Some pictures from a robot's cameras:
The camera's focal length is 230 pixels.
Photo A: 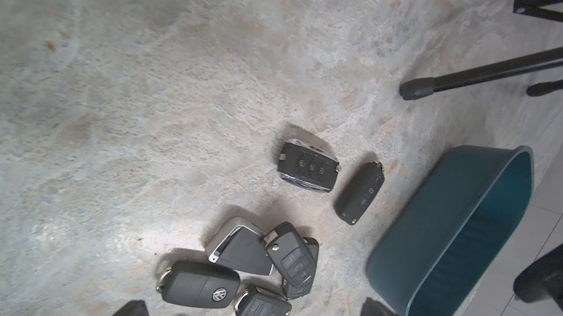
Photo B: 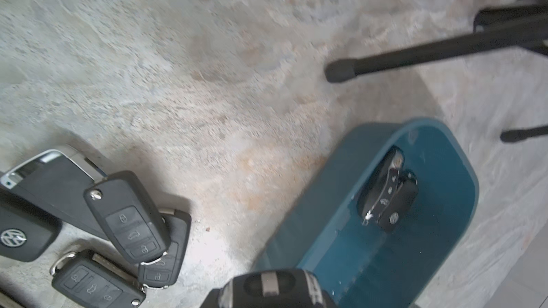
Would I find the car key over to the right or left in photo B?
Left

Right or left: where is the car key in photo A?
Left

